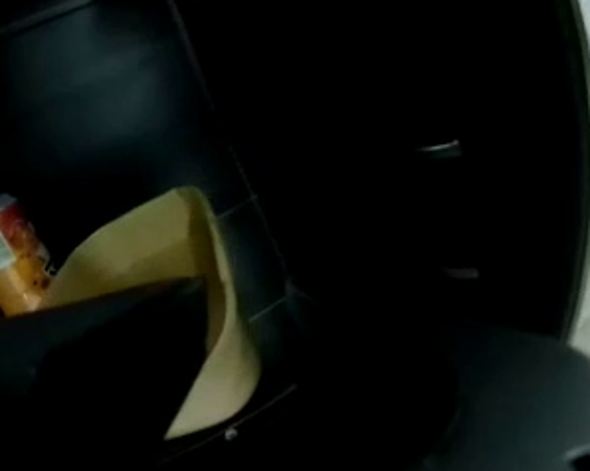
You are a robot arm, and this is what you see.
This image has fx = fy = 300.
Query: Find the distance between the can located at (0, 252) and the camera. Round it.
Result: The can located at (0, 252) sits about 17 centimeters away.
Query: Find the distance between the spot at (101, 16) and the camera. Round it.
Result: The spot at (101, 16) sits about 19 centimeters away.
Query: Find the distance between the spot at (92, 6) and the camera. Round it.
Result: The spot at (92, 6) sits about 18 centimeters away.
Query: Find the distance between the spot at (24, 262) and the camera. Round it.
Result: The spot at (24, 262) sits about 18 centimeters away.
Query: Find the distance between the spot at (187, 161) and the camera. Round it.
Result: The spot at (187, 161) sits about 29 centimeters away.
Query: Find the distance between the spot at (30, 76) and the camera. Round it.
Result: The spot at (30, 76) sits about 18 centimeters away.
